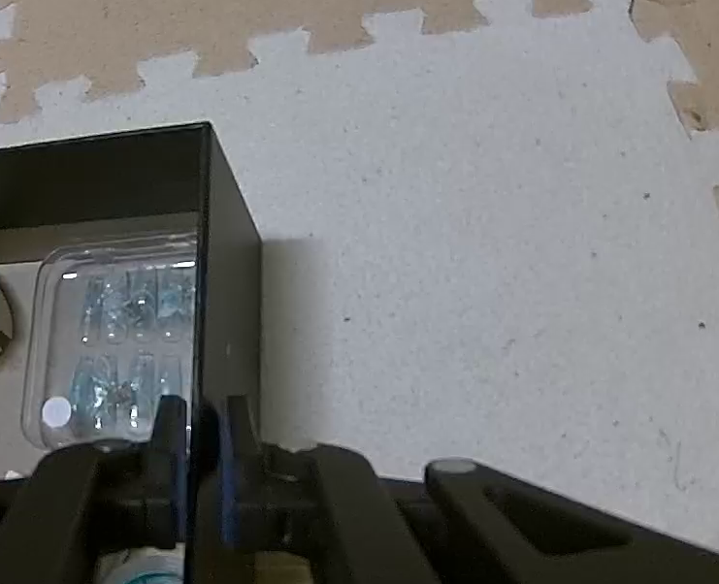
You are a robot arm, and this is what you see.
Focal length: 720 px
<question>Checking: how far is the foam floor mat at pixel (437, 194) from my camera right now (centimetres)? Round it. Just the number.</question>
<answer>24</answer>
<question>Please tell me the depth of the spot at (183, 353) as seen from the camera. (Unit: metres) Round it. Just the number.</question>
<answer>0.22</answer>
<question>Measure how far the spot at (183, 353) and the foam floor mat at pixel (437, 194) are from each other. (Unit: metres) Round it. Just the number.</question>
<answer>0.10</answer>
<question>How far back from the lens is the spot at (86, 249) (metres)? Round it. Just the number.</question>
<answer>0.24</answer>
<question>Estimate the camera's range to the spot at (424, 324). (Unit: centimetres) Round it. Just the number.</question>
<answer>23</answer>
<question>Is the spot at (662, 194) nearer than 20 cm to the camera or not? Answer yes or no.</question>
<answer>no</answer>
